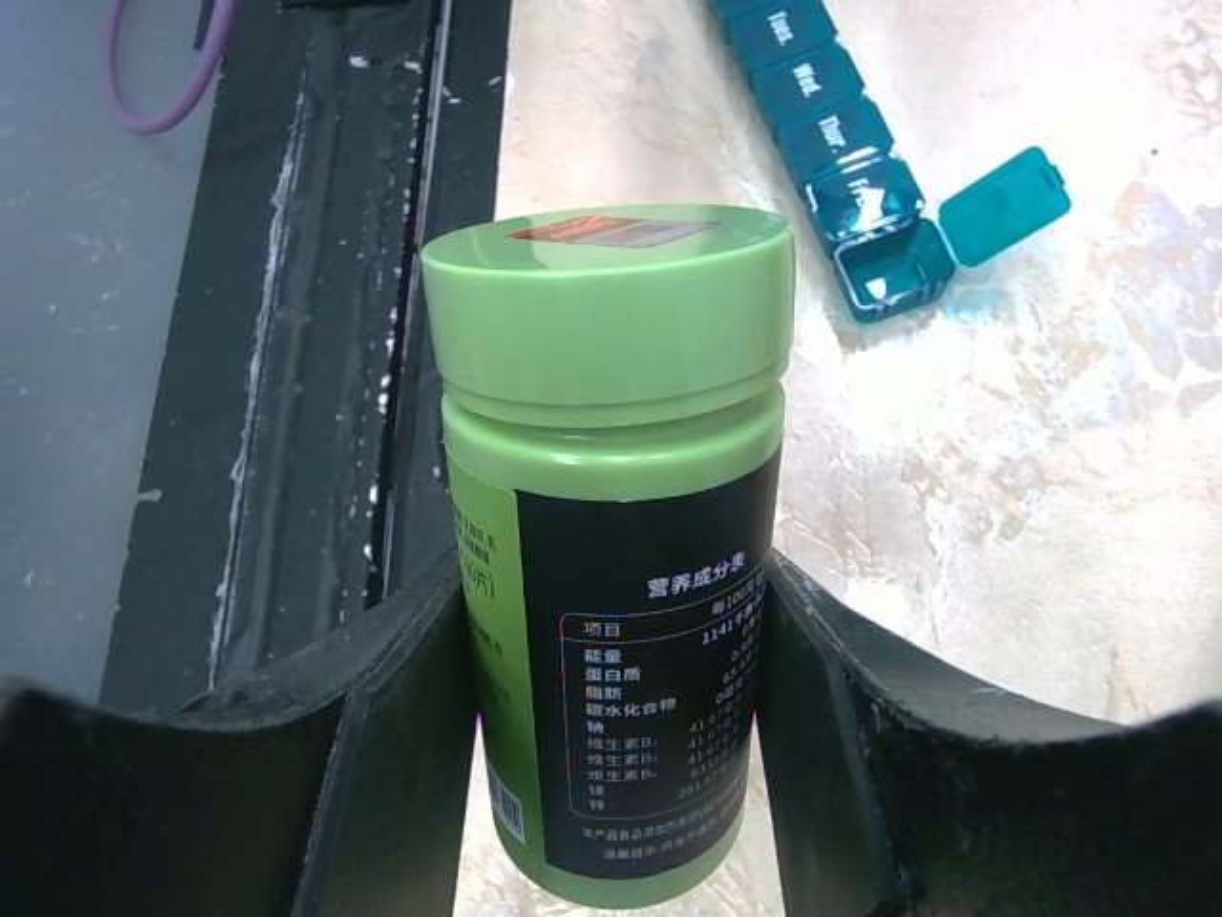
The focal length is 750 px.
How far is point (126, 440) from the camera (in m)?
0.332
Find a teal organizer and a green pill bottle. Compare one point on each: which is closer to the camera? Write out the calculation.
Teal organizer: pixel (898, 258), depth ≈ 29.2 cm
Green pill bottle: pixel (613, 339), depth ≈ 8.1 cm
Compare the depths: 8.1 < 29.2
Answer: green pill bottle
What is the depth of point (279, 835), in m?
0.059
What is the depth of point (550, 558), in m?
0.095
